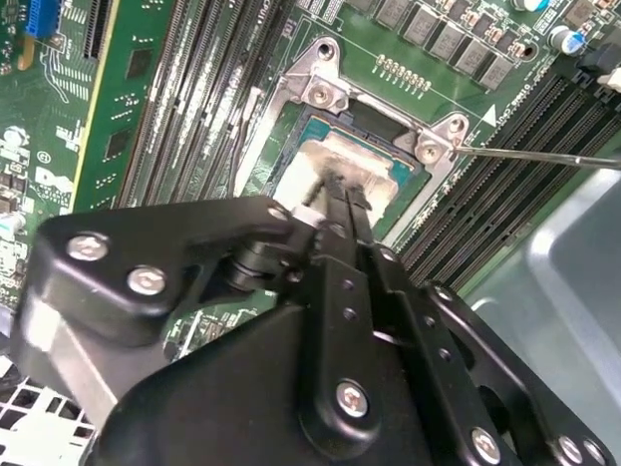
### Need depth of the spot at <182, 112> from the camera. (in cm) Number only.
14.5

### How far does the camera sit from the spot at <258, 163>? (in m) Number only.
0.156

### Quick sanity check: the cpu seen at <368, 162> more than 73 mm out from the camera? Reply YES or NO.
YES

